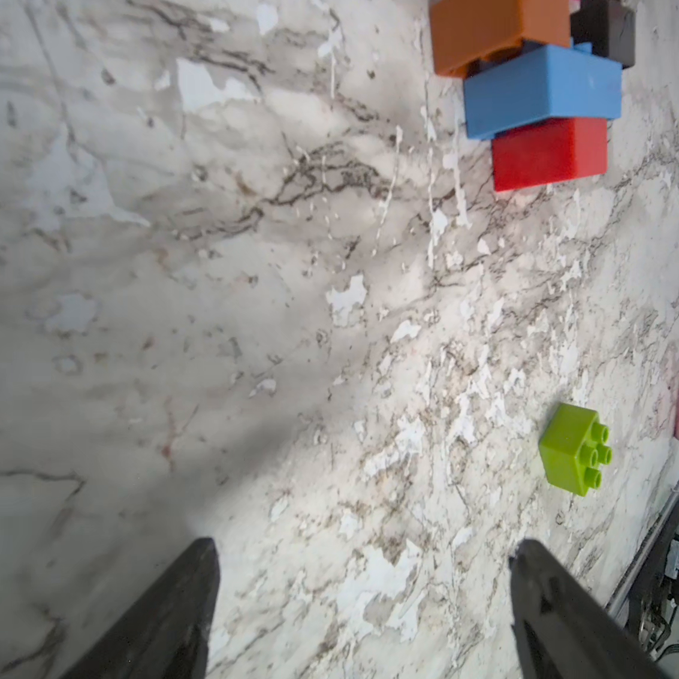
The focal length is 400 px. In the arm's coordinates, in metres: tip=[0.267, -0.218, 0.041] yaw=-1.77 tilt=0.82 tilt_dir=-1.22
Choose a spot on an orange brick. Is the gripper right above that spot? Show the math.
Orange brick: pixel (492, 19)
Spot straight below the gripper: (295, 507)
Offset right in the picture ~ 0.049 m
Offset up in the picture ~ 0.131 m
Picture right, in the arm's axes = (cos(yaw), sin(yaw)) = (cos(-1.77), sin(-1.77)) = (-0.198, -0.980)
Picture up, in the arm's axes = (-sin(yaw), cos(yaw)) = (0.980, -0.198)
Move = offset right * picture right + offset up * picture up = 0.049 * (-0.198, -0.980) + 0.131 * (0.980, -0.198) = (0.119, -0.074) m
New position = tip + move = (0.267, -0.218) + (0.119, -0.074) = (0.386, -0.292) m
Distance to move = sqrt(0.119**2 + (-0.074)**2) = 0.140 m
Lined up (within 0.02 m)? 0.140 >= 0.02, so no
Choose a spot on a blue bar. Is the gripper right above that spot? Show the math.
Blue bar: pixel (539, 90)
Spot straight below the gripper: (295, 507)
Offset right in the picture ~ 0.068 m
Offset up in the picture ~ 0.117 m
Picture right, in the arm's axes = (cos(yaw), sin(yaw)) = (cos(-1.77), sin(-1.77)) = (-0.198, -0.980)
Picture up, in the arm's axes = (-sin(yaw), cos(yaw)) = (0.980, -0.198)
Move = offset right * picture right + offset up * picture up = 0.068 * (-0.198, -0.980) + 0.117 * (0.980, -0.198) = (0.101, -0.090) m
New position = tip + move = (0.267, -0.218) + (0.101, -0.090) = (0.368, -0.308) m
Distance to move = sqrt(0.101**2 + (-0.090)**2) = 0.135 m
Lined up (within 0.02 m)? 0.135 >= 0.02, so no
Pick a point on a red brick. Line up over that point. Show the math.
Red brick: pixel (549, 153)
Spot straight below the gripper: (295, 507)
Offset right in the picture ~ 0.089 m
Offset up in the picture ~ 0.104 m
Picture right, in the arm's axes = (cos(yaw), sin(yaw)) = (cos(-1.77), sin(-1.77)) = (-0.198, -0.980)
Picture up, in the arm's axes = (-sin(yaw), cos(yaw)) = (0.980, -0.198)
Move = offset right * picture right + offset up * picture up = 0.089 * (-0.198, -0.980) + 0.104 * (0.980, -0.198) = (0.084, -0.108) m
New position = tip + move = (0.267, -0.218) + (0.084, -0.108) = (0.351, -0.326) m
Distance to move = sqrt(0.084**2 + (-0.108)**2) = 0.137 m
Lined up to begin with (within 0.02 m)? 0.137 >= 0.02, so no
